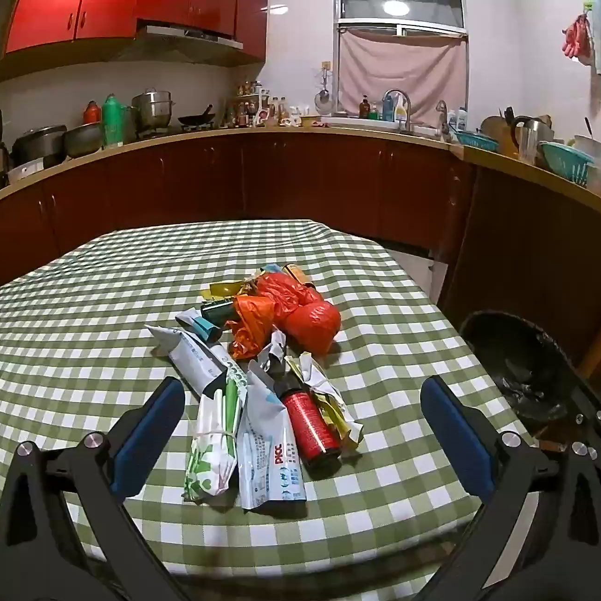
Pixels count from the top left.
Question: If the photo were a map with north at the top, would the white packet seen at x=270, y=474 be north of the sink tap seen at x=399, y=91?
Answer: no

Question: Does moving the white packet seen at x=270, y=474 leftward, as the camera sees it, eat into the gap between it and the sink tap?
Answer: no

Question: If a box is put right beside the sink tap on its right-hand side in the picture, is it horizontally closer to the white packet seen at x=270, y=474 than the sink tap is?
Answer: no

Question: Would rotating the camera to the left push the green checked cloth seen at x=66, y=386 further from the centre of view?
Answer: no

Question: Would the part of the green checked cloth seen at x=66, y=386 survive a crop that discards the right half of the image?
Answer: yes

